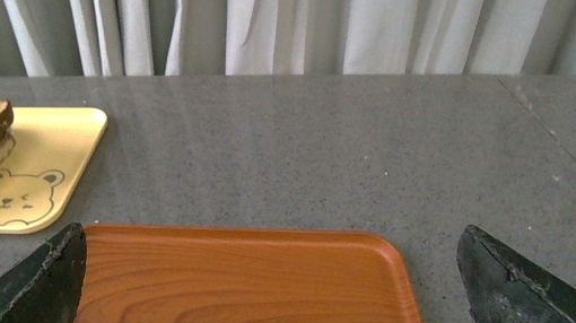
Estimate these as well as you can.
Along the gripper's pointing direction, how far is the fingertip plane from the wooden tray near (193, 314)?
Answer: Around 15.8cm.
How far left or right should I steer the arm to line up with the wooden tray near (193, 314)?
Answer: 4.1cm to the left.
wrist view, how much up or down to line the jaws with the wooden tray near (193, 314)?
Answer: 22.6cm down.
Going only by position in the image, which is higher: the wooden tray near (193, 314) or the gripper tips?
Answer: The gripper tips.
